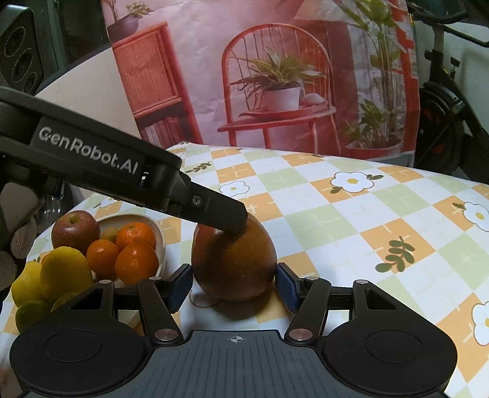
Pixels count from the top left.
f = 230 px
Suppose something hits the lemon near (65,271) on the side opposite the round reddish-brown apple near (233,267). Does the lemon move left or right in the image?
right

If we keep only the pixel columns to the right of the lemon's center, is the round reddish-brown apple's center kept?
yes

